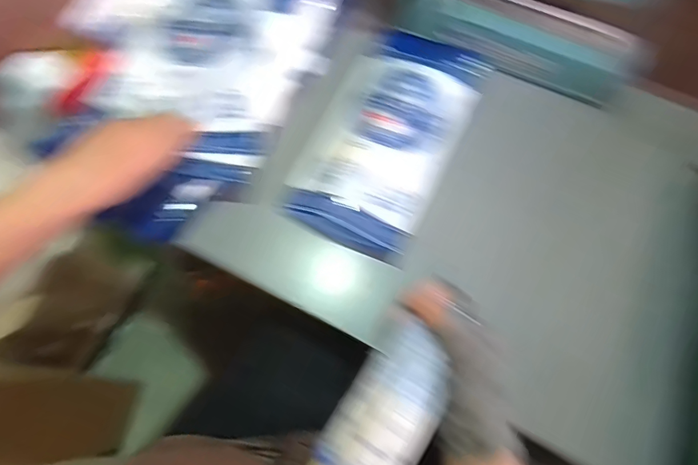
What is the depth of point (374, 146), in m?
0.51
